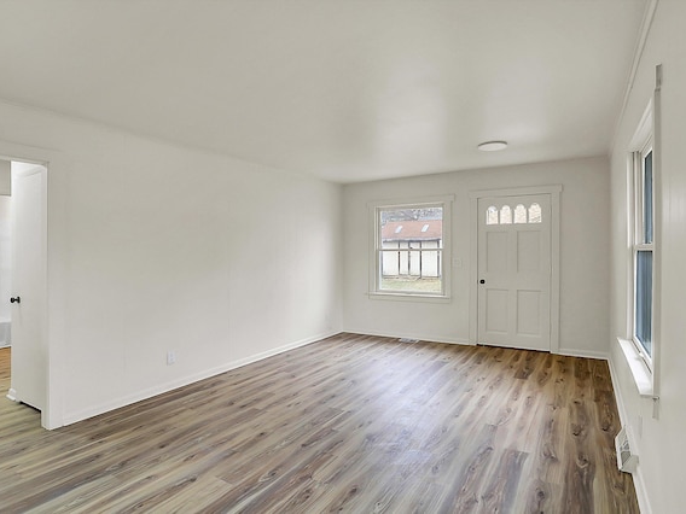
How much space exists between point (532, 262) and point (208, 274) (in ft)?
13.9

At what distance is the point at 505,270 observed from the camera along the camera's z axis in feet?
18.9

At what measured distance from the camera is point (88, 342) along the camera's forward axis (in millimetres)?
3525

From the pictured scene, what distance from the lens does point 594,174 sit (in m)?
5.16

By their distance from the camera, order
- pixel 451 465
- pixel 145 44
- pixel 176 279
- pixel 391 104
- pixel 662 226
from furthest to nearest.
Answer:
pixel 176 279 > pixel 391 104 > pixel 451 465 > pixel 145 44 > pixel 662 226

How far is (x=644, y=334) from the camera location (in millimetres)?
2653

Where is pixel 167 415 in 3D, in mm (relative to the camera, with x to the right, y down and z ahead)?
(-1518, 1371, 3507)

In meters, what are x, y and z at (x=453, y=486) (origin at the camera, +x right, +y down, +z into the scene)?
(0.66, 1.37, 2.43)

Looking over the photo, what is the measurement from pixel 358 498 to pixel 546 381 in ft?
9.44

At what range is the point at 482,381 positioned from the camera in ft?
14.2

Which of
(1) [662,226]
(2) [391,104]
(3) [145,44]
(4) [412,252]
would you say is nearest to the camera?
(1) [662,226]

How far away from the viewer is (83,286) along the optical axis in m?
3.50

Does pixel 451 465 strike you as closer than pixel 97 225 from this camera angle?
Yes

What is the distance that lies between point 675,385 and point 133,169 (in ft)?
13.8

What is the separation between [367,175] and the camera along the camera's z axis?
618 centimetres

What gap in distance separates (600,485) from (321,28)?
3025 mm

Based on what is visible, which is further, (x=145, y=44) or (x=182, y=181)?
(x=182, y=181)

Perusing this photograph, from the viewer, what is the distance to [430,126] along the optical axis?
3.78 m

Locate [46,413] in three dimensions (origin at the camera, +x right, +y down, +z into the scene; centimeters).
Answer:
(-238, 126, 327)

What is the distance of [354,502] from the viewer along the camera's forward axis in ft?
7.48

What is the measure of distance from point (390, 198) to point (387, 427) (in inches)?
160

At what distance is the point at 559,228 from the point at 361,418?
12.3 feet

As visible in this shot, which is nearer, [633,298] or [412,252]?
[633,298]
